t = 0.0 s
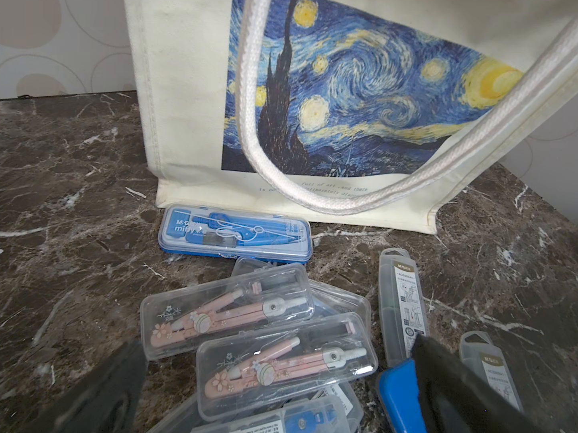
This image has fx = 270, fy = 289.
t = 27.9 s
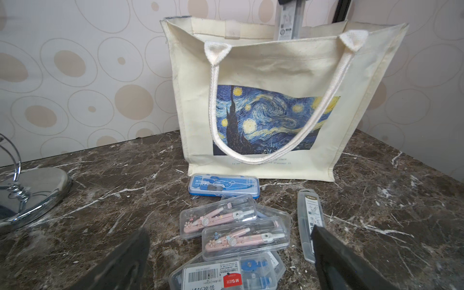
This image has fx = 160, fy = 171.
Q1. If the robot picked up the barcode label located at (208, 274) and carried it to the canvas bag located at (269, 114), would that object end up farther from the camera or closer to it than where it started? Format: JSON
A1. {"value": "farther"}

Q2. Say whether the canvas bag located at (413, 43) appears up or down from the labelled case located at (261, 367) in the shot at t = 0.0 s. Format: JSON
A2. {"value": "up"}

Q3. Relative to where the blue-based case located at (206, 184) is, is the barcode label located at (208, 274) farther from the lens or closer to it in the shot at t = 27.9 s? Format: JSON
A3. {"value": "closer"}

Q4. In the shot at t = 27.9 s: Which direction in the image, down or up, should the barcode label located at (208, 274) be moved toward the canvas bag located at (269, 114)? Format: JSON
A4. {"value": "up"}

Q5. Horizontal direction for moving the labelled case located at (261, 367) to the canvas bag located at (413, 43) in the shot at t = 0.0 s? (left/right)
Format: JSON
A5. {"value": "right"}

